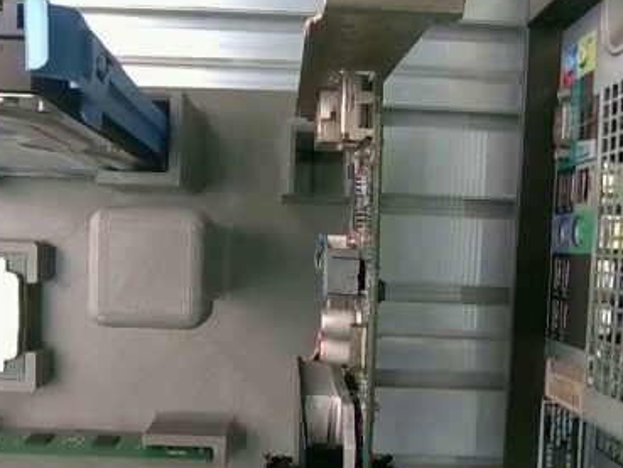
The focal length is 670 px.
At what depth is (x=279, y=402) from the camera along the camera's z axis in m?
0.30

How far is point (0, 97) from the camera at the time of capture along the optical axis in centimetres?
15.0

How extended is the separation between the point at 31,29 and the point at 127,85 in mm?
65

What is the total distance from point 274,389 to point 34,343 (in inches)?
4.29

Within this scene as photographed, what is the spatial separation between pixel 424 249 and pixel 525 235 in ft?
0.15

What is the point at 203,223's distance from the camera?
16.1cm

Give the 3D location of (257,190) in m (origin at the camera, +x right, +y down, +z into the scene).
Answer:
(-0.024, -0.019, 0.299)

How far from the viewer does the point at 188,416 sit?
0.972 feet

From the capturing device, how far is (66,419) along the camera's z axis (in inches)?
11.60

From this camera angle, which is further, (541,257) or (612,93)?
(541,257)

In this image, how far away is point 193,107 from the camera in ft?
0.91

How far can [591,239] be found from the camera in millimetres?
252

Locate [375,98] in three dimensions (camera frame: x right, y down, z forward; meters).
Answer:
(0.013, -0.027, 0.138)

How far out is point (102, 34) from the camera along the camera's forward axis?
0.31m

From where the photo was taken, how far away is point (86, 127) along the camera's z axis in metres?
0.18

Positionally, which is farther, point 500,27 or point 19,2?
point 500,27

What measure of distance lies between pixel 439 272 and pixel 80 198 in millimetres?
166

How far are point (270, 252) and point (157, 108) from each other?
0.274ft

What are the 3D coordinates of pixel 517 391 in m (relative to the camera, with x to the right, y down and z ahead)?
(0.090, 0.069, 0.289)

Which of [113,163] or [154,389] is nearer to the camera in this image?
[113,163]

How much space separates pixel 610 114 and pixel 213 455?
0.20 metres

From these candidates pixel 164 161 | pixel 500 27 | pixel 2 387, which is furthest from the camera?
pixel 500 27

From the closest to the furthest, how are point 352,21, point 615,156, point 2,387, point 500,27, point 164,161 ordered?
point 352,21
point 615,156
point 164,161
point 2,387
point 500,27
